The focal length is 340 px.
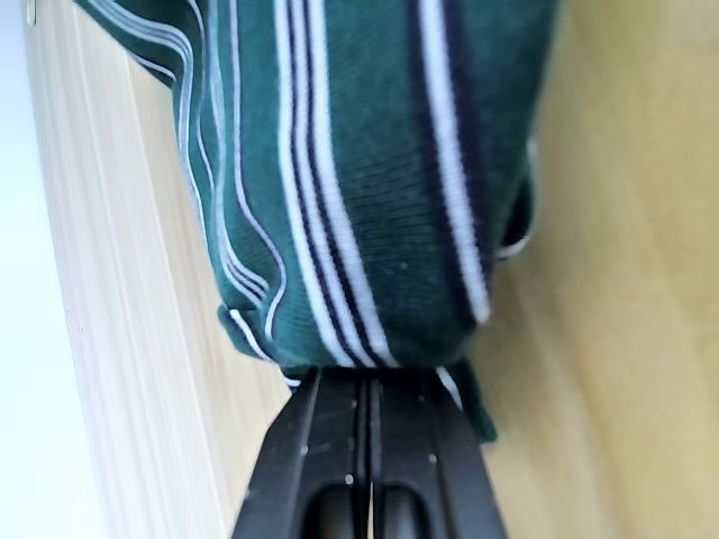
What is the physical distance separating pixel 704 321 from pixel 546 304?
0.03 meters

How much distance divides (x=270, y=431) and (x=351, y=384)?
0.65 inches

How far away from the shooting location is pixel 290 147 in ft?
0.21

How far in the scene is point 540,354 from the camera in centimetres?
8.6

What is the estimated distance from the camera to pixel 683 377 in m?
0.07

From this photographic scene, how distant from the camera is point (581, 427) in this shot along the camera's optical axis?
8.3 cm

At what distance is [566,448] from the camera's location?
0.281ft

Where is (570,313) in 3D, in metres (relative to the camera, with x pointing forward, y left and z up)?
(0.080, -0.048, -0.005)

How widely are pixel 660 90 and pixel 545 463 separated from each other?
3.46 inches

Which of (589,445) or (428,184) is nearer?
(428,184)

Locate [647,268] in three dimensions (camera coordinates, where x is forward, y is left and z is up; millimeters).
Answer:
(71, -59, 5)

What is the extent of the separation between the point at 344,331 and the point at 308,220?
0.02 m

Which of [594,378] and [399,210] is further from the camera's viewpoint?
[594,378]

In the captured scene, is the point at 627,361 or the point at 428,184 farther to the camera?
the point at 627,361

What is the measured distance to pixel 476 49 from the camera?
47 millimetres

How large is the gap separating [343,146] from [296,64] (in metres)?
0.02

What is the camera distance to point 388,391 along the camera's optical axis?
0.207 ft

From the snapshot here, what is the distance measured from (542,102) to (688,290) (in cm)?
5.0

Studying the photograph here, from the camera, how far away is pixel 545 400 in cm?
8.7

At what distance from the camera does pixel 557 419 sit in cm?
8.6

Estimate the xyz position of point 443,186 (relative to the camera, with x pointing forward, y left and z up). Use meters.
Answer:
(0.054, -0.013, 0.017)
